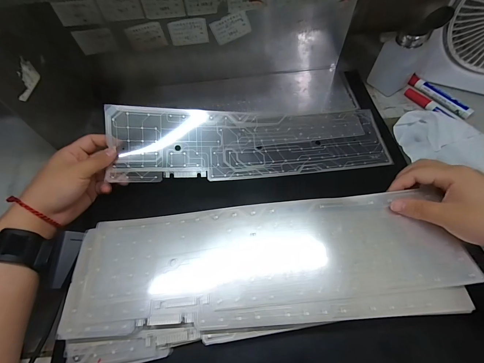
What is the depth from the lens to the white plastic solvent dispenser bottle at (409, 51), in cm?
41.4
